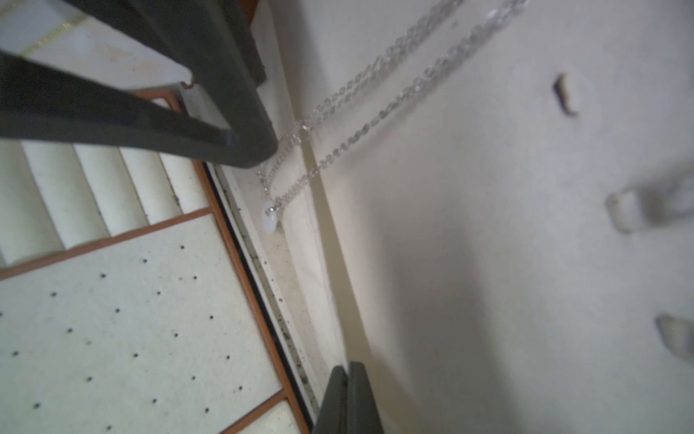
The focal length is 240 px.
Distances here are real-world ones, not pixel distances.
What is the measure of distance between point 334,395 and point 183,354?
93mm

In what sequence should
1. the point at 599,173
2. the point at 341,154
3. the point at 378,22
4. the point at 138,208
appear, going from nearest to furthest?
the point at 599,173 → the point at 378,22 → the point at 341,154 → the point at 138,208

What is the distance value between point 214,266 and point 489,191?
0.437ft

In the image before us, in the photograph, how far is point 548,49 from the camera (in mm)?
47

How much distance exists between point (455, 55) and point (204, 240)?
136 millimetres

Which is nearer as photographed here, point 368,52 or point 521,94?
point 521,94

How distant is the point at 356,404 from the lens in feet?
0.23

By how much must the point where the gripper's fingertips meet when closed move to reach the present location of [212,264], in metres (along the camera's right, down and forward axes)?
(-0.073, -0.033, 0.039)

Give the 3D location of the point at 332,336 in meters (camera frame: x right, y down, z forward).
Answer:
(-0.005, 0.047, 0.116)

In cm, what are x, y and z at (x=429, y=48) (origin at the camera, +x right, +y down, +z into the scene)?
(2.2, -4.4, 6.3)

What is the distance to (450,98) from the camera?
0.06 meters

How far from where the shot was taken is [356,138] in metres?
0.09

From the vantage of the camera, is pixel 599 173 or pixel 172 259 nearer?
pixel 599 173

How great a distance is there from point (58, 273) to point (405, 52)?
166 mm

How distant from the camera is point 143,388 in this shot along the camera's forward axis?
0.12 metres

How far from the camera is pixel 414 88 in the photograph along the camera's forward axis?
6.9 centimetres

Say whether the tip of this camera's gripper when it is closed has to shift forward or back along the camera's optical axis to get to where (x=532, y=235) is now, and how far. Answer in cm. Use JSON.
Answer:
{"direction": "back", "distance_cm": 3.9}

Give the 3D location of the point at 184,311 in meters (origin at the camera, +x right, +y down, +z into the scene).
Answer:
(-0.083, 0.039, 0.128)

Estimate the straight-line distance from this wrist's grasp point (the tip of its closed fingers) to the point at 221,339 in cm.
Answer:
7.3

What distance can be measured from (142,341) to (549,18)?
0.18 metres

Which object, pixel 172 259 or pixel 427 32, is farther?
pixel 172 259

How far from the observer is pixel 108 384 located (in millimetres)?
112

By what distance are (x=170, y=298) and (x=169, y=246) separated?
2.5 centimetres

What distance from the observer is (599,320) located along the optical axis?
51 mm

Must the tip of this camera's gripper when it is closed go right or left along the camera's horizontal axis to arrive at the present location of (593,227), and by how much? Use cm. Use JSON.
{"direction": "right", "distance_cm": 4.9}

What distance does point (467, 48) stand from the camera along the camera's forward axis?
0.185ft

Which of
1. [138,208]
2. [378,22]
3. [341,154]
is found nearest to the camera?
[378,22]
